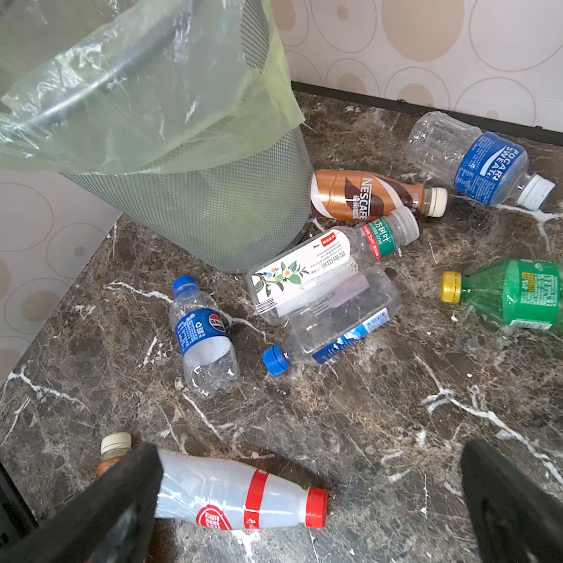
tool tip to the blue-capped bottle at (x=196, y=319), distance please
Roughly is fine.
31 cm
Along the approach axis only, how far from the fingertips to the brown bottle at (x=350, y=194)? Roughly is fine.
32 cm
How far must I translate sideways so my jaws align with the brown bottle at (x=350, y=194)? Roughly is fine.
right: 5 cm
